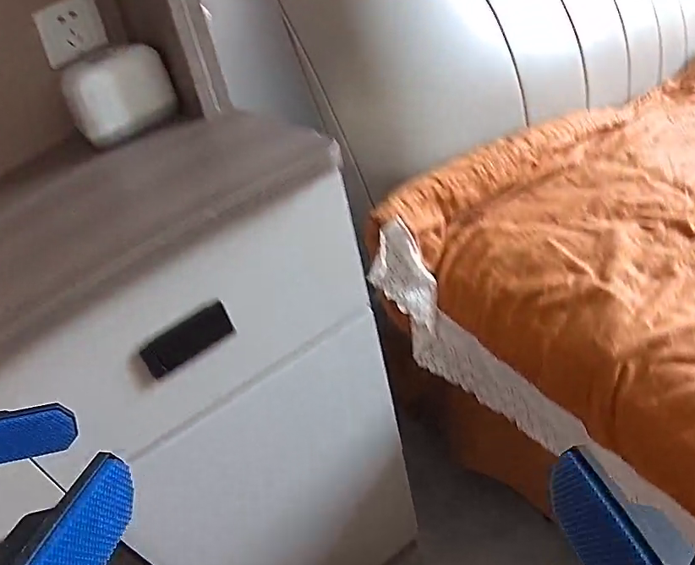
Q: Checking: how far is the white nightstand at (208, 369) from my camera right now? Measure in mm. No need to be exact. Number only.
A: 405
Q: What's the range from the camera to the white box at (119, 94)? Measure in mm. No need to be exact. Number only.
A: 489
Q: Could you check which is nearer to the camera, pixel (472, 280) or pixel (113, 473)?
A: pixel (113, 473)
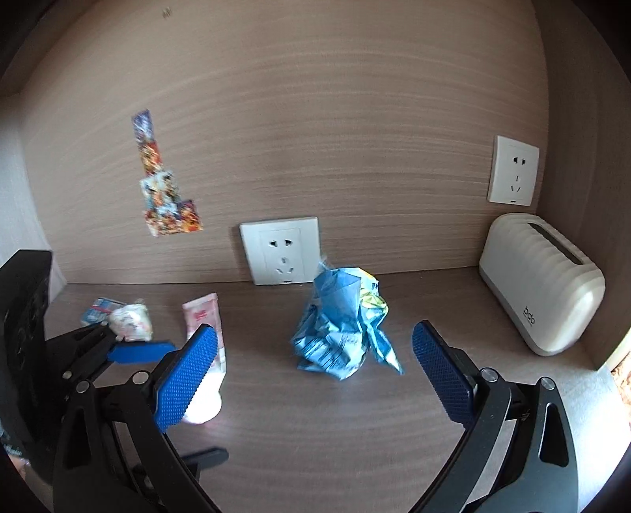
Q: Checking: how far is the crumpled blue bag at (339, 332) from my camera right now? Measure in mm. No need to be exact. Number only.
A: 156
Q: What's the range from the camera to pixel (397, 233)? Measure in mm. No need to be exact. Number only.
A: 269
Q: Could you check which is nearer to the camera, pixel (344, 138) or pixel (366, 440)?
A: pixel (366, 440)
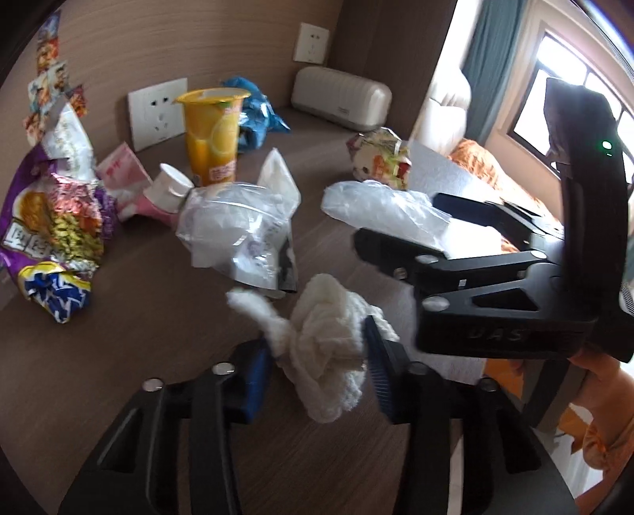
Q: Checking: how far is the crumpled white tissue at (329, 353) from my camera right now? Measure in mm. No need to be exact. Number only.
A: 96
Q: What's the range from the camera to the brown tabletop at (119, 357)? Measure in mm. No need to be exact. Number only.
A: 94
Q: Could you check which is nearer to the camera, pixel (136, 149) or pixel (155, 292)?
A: pixel (155, 292)
